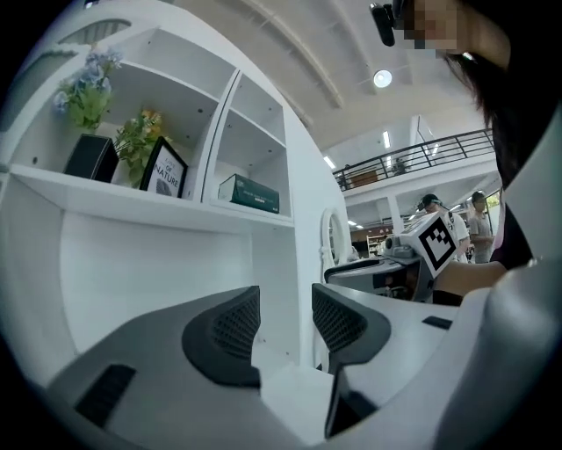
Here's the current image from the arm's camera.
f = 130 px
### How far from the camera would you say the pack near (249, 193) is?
318 mm

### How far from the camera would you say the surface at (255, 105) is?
541 mm

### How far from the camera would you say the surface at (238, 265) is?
518 mm

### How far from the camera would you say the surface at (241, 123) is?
359 mm

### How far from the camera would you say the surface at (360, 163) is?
3850 mm

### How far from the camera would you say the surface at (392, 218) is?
2865 mm

